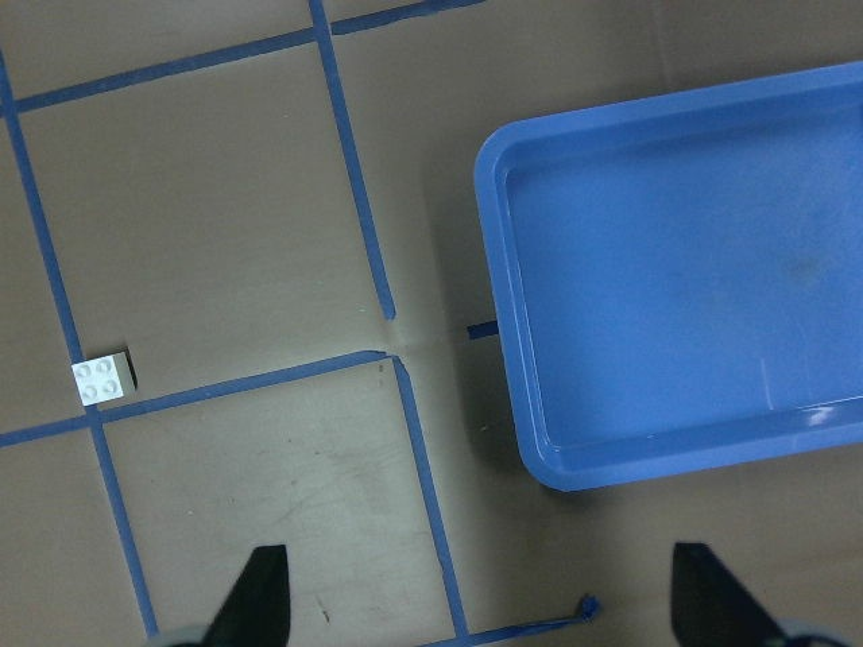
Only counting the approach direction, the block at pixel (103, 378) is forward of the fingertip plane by 32cm.
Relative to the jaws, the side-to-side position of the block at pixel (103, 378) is 27cm left.
